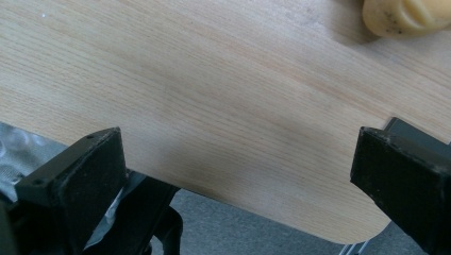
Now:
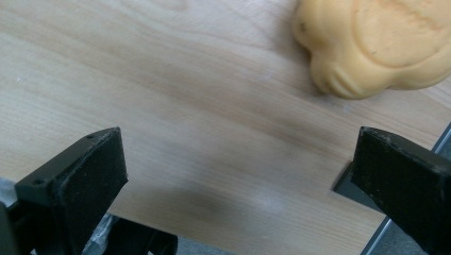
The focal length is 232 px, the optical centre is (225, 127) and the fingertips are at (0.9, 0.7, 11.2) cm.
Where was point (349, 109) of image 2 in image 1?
[395, 60]
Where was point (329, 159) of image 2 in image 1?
[369, 115]
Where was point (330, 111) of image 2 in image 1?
[375, 61]
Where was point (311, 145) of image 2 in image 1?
[352, 99]
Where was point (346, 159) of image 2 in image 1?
[387, 115]
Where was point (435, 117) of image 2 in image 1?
out of view
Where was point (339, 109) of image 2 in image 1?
[385, 60]
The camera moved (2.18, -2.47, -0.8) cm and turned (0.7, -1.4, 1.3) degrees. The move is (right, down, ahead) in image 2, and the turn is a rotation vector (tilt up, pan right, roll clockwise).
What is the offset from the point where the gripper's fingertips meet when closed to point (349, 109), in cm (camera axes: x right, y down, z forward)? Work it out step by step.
In image 1: (395, 60)
Lens distortion: small
Without the rotation = (395, 60) rotated by (-0.7, 1.4, -1.3) degrees = (402, 58)
Disparity in x = 402 - 349 = 53 px
Pixels from centre = 402 - 225 = 177 px
Depth = (focal length * move right - pixels from centre * move ahead) / disparity = (232 * 2.18 - 177 * (-0.8)) / 53 = (505.76 - (-141.6)) / 53 = 647.36 / 53 = 12.2 cm
Right of the camera = (x - centre x) * depth / focal length = (349 - 225) * 12.2 / 232 = 6.5 cm
Down from the camera = (y - centre y) * depth / focal length = (109 - 127) * 12.2 / 232 = -0.9 cm
From the fingertips = (right, down, depth) - fingertips = (6.5, -0.9, 12.2) - (0.9, 0.7, 11.2) = (5.6, -1.6, 1.0) cm
Would closing now pinch that exact spot? no
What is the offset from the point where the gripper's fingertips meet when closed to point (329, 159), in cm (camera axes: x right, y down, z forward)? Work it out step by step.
In image 1: (369, 115)
Lens distortion: small
Without the rotation = (369, 115) rotated by (-0.7, 1.4, -1.3) degrees = (377, 114)
Disparity in x = 377 - 329 = 48 px
Pixels from centre = 377 - 225 = 152 px
Depth = (focal length * move right - pixels from centre * move ahead) / disparity = (232 * 2.18 - 152 * (-0.8)) / 48 = (505.76 - (-121.6)) / 48 = 627.36 / 48 = 13.1 cm
Right of the camera = (x - centre x) * depth / focal length = (329 - 225) * 13.1 / 232 = 5.9 cm
Down from the camera = (y - centre y) * depth / focal length = (159 - 127) * 13.1 / 232 = 1.8 cm
From the fingertips = (right, down, depth) - fingertips = (5.9, 1.8, 13.1) - (0.9, 0.7, 11.2) = (5.0, 1.1, 1.9) cm
Would closing now pinch that exact spot? no
